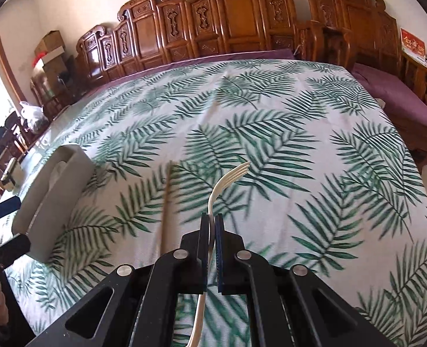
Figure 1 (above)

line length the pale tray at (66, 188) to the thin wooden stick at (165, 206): 0.172 m
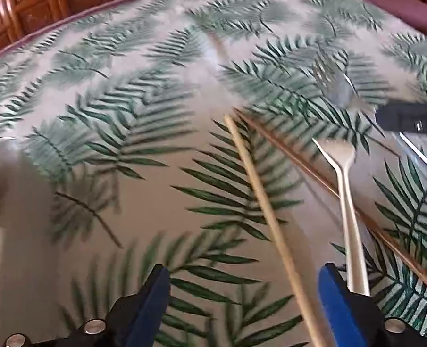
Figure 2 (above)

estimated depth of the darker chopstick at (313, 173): 0.181 m
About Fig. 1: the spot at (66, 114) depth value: 0.660 m
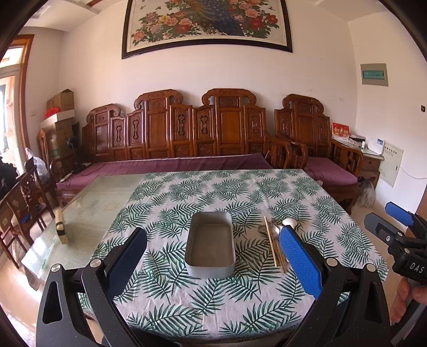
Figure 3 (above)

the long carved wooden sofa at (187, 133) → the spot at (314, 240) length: 1.369 m
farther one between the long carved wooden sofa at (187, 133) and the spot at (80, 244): the long carved wooden sofa at (187, 133)
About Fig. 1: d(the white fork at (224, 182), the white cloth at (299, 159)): 0.114 m
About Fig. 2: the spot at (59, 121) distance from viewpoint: 0.258 m
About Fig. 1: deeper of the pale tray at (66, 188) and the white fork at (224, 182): the pale tray
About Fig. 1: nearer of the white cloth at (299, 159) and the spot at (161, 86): the white cloth at (299, 159)
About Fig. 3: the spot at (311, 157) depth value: 1.464 m
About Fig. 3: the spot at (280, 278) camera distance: 0.335 m
